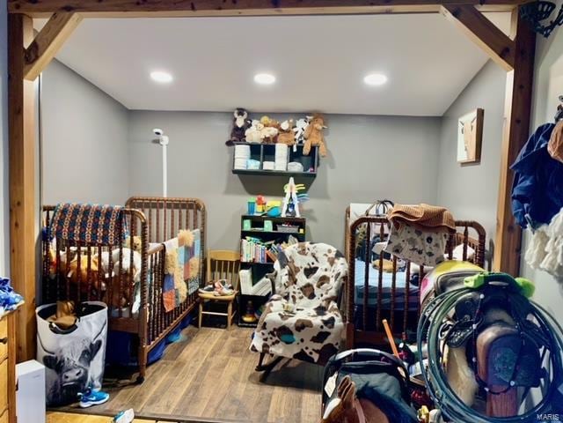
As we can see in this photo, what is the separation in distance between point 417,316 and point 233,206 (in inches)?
88.5

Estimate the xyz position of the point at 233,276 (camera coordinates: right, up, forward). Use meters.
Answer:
(-0.52, -0.70, 4.05)

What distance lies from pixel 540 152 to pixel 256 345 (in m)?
2.08

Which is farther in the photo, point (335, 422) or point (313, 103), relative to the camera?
point (313, 103)

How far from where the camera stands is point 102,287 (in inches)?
99.3

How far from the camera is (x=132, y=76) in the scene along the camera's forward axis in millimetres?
3180

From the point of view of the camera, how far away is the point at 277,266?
3279mm

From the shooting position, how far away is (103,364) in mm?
2375

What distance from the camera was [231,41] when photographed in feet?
8.27

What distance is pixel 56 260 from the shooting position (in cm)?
247

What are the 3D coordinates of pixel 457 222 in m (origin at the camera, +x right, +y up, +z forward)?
(1.05, -0.07, 2.22)

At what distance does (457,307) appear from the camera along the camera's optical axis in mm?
1301

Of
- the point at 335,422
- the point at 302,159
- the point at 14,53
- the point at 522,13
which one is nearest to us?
the point at 335,422

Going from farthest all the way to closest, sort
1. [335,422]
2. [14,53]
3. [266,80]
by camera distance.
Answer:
[266,80]
[14,53]
[335,422]

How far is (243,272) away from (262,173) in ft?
3.40

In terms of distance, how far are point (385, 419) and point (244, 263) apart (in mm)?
2650

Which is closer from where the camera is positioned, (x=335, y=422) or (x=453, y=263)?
(x=335, y=422)

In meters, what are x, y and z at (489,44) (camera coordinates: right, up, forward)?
(1.02, 0.82, 1.83)

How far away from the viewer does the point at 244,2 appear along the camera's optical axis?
6.32ft

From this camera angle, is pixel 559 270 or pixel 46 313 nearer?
pixel 559 270

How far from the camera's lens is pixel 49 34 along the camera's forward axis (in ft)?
6.87

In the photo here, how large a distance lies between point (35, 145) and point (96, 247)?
74 centimetres

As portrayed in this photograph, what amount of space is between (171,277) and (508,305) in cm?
234
